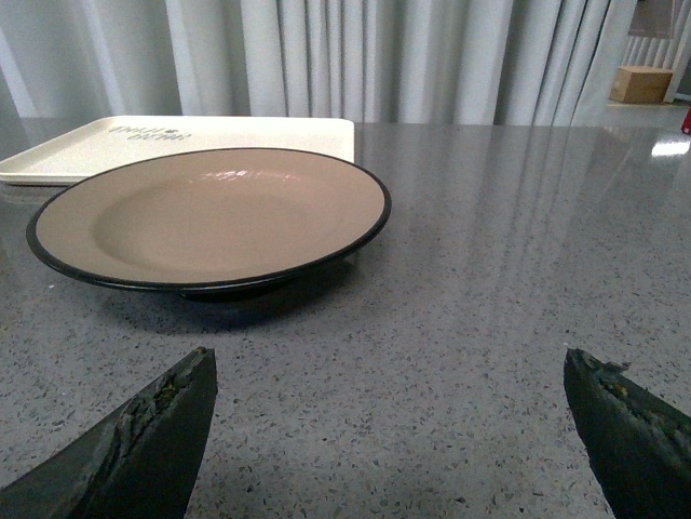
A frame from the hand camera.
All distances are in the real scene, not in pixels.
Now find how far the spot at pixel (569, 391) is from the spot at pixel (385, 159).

about 0.463 m

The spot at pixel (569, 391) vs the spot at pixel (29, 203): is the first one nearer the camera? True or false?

true

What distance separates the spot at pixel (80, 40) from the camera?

about 0.679 m

